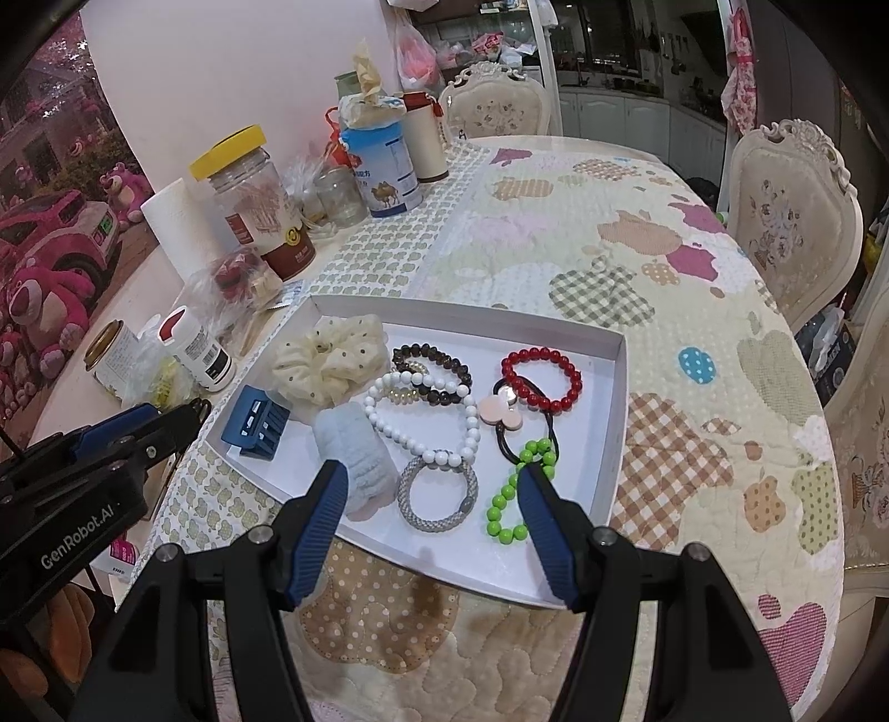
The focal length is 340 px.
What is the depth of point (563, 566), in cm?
7.2
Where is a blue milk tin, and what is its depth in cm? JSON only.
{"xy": [386, 167], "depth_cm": 46.9}
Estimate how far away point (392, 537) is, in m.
0.219
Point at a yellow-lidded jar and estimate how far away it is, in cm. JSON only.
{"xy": [250, 200], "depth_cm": 39.0}
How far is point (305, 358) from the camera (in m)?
0.303
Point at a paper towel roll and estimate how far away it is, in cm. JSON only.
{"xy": [178, 228], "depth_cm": 35.8}
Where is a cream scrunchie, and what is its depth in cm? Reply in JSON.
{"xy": [328, 361], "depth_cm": 28.2}
